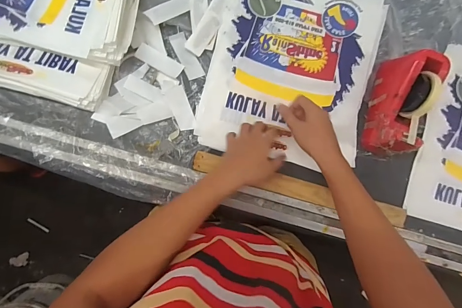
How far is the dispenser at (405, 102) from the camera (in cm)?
58.2
